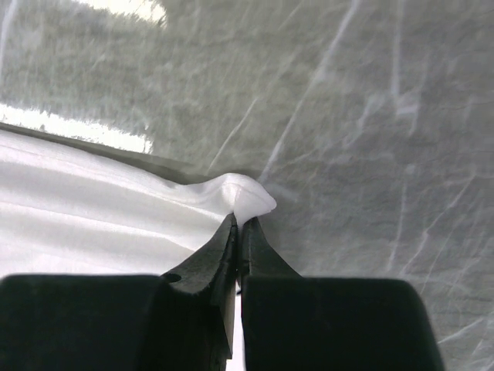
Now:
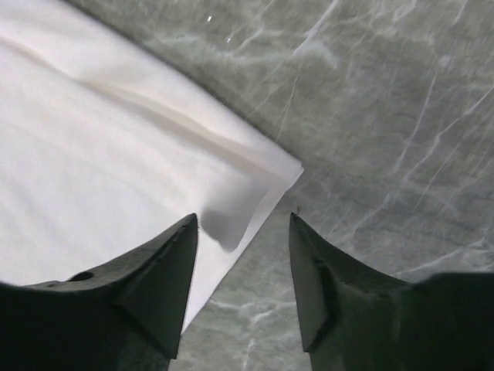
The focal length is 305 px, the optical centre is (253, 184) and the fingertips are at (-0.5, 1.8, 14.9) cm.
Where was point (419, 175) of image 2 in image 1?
[416, 268]
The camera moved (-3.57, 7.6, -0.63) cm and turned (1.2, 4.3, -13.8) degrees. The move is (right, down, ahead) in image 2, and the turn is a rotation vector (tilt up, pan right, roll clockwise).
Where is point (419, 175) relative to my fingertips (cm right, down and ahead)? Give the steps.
Match in image 1: (416, 268)
Lens distortion: small
Without the rotation = (416, 268) rotated by (-1.2, -4.3, 13.8) degrees = (364, 305)
Shift in y = 305 − 175 = 130 px
Pixels from centre = 305 − 184 = 121 px
Depth = (focal length × move down − pixels from centre × move ahead) ÷ shift = (305 × 7.6 − 121 × (-0.63)) ÷ 130 = (2318 − (-76.23)) ÷ 130 = 2394.23 ÷ 130 = 18.4 cm
Right of the camera = (x − centre x) × depth ÷ focal length = (419 − 253) × 18.4 ÷ 305 = 10.0 cm
Down from the camera = (y − centre y) × depth ÷ focal length = (175 − 184) × 18.4 ÷ 305 = -0.5 cm
From the fingertips = (right, down, depth) − fingertips = (10.0, -0.5, 18.4) − (-0.5, 1.8, 14.9) = (10.5, -2.3, 3.5) cm
Between the fingers? no
